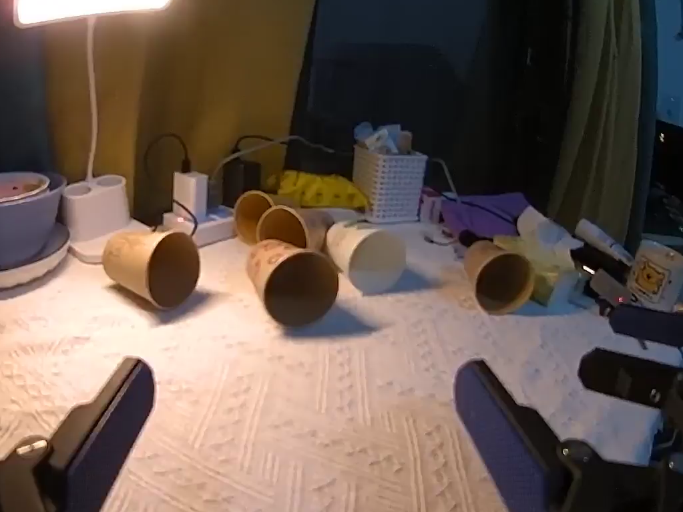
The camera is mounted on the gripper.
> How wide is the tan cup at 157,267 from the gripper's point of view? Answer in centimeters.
6.2
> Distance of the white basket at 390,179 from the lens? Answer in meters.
0.628
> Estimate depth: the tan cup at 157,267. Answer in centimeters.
36.2
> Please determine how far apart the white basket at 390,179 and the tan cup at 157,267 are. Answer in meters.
0.404
